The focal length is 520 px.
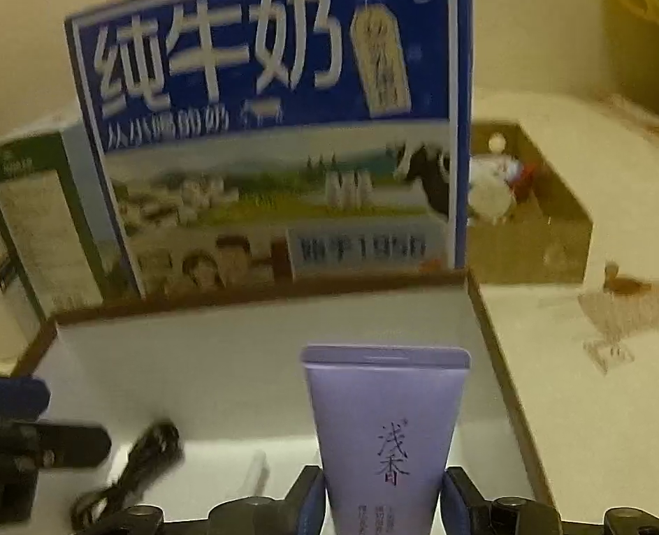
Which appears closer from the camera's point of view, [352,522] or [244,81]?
[352,522]

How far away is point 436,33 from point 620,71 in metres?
1.063

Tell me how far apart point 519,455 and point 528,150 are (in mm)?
553

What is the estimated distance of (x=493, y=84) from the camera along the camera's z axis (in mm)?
1071

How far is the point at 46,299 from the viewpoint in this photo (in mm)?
460

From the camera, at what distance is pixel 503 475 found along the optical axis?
0.194 metres

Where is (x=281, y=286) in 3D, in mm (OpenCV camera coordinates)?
(-25, 10, 276)

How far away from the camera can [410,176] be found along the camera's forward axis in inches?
11.34

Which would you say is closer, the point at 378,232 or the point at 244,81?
the point at 244,81

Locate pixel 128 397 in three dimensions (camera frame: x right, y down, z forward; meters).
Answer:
(-0.130, 0.078, 0.311)

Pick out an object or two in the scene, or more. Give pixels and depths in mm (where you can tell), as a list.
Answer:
- purple tube (386,464): 124 mm
- small brown cardboard box (533,213)

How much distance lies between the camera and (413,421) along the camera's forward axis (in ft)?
0.399

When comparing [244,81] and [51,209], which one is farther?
[51,209]

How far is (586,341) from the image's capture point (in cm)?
37.7

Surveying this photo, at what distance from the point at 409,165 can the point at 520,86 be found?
0.940m

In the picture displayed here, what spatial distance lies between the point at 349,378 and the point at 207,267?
226 mm

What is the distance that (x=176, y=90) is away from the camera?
275 millimetres

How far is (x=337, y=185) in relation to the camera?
29.6cm
